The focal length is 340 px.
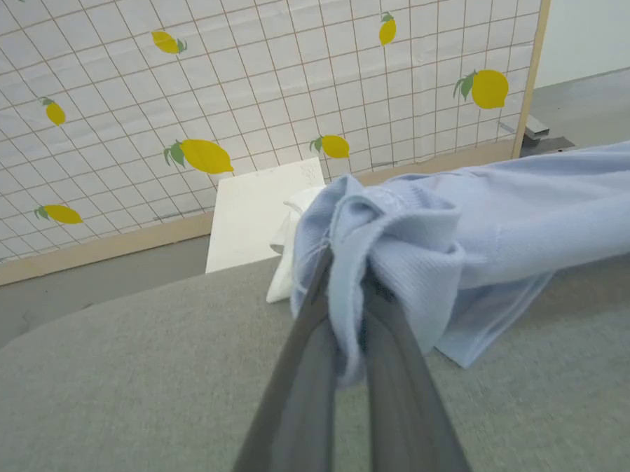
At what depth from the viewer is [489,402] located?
150 millimetres

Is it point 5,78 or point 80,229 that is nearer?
point 5,78

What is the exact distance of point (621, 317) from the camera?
16.0cm

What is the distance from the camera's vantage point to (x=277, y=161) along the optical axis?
2.396ft

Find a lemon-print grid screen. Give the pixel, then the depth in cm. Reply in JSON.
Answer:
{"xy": [206, 92], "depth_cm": 61.3}

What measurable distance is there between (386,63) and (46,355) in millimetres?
633

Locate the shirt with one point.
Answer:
(521, 204)

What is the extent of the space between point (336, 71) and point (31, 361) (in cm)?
58.8

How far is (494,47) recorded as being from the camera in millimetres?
610

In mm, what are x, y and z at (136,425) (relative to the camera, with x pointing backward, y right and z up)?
(-189, -96, -102)

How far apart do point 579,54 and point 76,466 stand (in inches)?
47.31

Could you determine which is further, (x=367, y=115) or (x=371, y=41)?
(x=367, y=115)

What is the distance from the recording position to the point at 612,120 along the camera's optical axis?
0.81m

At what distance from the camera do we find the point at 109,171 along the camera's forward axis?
70.2 cm

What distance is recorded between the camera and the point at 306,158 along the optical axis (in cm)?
73.3

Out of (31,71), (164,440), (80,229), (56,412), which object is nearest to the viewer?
(164,440)

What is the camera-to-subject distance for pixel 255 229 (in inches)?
24.42

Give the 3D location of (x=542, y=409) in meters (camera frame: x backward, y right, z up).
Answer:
(-0.142, 0.100, -0.077)

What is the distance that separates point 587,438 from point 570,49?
1043mm
